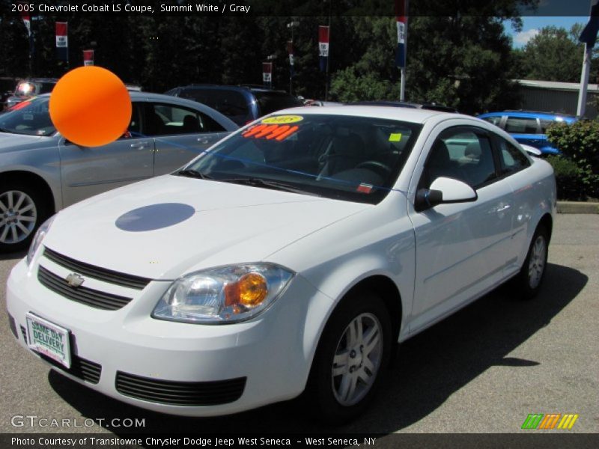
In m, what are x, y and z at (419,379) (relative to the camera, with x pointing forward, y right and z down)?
(3.65, 0.73, 0.94)

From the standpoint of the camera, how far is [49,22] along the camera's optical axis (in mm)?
39438

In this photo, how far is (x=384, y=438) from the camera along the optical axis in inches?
117

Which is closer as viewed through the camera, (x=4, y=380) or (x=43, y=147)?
(x=4, y=380)

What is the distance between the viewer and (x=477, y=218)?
3861 millimetres

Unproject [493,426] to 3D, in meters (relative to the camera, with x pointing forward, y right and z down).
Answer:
(3.14, 1.02, 1.06)

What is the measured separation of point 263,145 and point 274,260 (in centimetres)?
159

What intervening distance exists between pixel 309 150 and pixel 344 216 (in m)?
0.95

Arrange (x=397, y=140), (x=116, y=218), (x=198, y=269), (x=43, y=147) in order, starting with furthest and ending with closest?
(x=43, y=147) → (x=397, y=140) → (x=116, y=218) → (x=198, y=269)

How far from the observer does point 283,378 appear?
101 inches

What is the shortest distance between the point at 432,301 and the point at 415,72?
32029mm

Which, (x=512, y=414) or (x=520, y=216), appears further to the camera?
(x=520, y=216)

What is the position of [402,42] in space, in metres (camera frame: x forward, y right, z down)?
(17.64, 3.04, -5.38)

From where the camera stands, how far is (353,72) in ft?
129

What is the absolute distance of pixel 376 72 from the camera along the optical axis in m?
36.4

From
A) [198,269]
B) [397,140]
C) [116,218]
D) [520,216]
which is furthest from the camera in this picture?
[520,216]

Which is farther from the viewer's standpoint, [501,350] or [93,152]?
[93,152]

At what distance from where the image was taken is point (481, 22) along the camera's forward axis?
108ft

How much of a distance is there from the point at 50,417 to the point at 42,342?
498mm

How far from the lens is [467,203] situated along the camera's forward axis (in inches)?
150

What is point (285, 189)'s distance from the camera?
351 cm

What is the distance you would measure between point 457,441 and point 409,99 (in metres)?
32.4

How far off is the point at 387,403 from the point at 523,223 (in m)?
2.02
